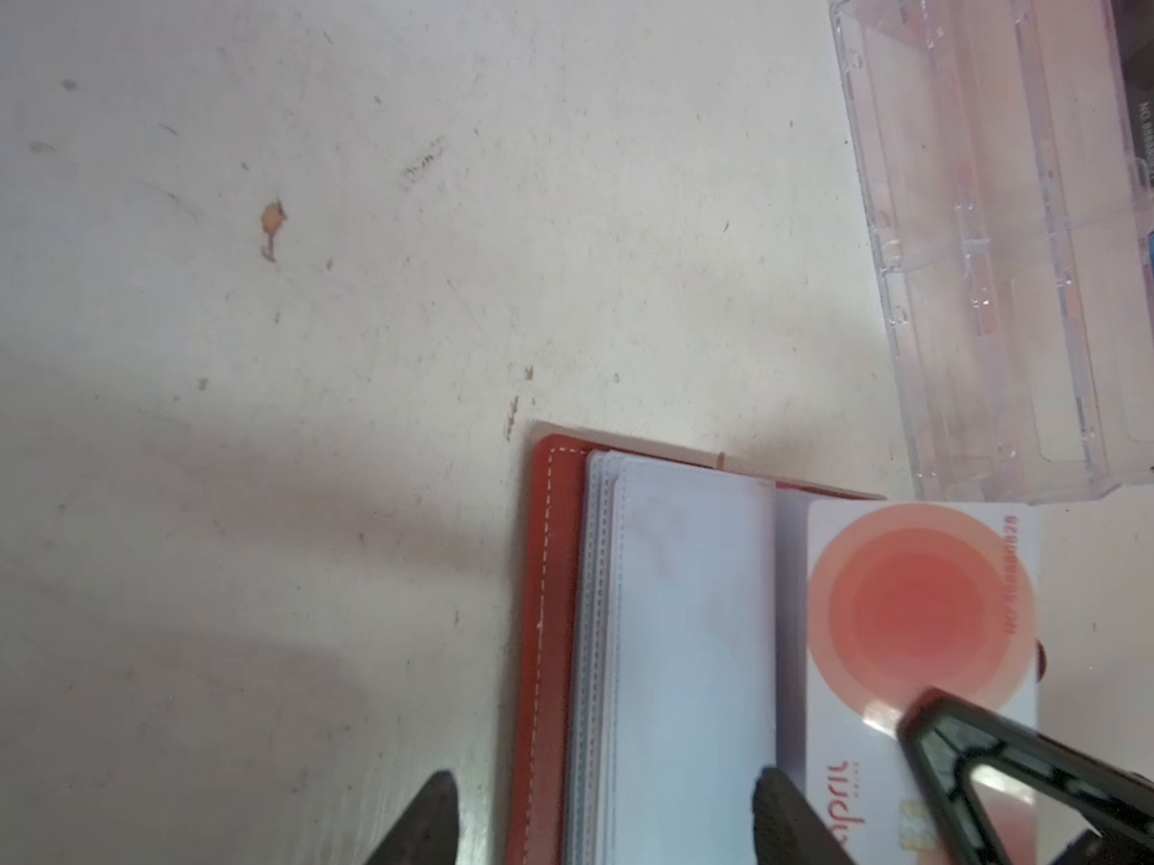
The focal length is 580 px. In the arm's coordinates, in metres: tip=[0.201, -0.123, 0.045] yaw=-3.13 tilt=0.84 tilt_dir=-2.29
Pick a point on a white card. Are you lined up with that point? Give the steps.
White card: at (920, 612)
Spot straight below the gripper: (495, 748)
Gap right in the picture ~ 0.098 m
Gap up in the picture ~ 0.024 m
Picture right, in the arm's axes = (cos(yaw), sin(yaw)) = (cos(-3.13), sin(-3.13)) = (-1.000, -0.012)
Picture up, in the arm's axes = (-sin(yaw), cos(yaw)) = (0.012, -1.000)
Move = gap right * picture right + gap up * picture up = 0.098 * (-1.000, -0.012) + 0.024 * (0.012, -1.000) = (-0.098, -0.025) m
New position = tip + move = (0.201, -0.123) + (-0.098, -0.025) = (0.103, -0.148) m
Length of the move = sqrt((-0.098)**2 + (-0.025)**2) = 0.101 m
Lined up (within 0.02 m)? 0.101 >= 0.02, so no
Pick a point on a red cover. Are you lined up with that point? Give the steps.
Red cover: at (535, 731)
Spot straight below the gripper: (495, 748)
Gap right in the picture ~ 0.008 m
Gap up in the picture ~ 0.003 m
Picture right, in the arm's axes = (cos(yaw), sin(yaw)) = (cos(-3.13), sin(-3.13)) = (-1.000, -0.012)
Picture up, in the arm's axes = (-sin(yaw), cos(yaw)) = (0.012, -1.000)
Move = gap right * picture right + gap up * picture up = 0.008 * (-1.000, -0.012) + 0.003 * (0.012, -1.000) = (-0.008, -0.003) m
New position = tip + move = (0.201, -0.123) + (-0.008, -0.003) = (0.193, -0.126) m
Length of the move = sqrt((-0.008)**2 + (-0.003)**2) = 0.009 m
Lined up (within 0.02 m)? 0.009 < 0.02, so yes
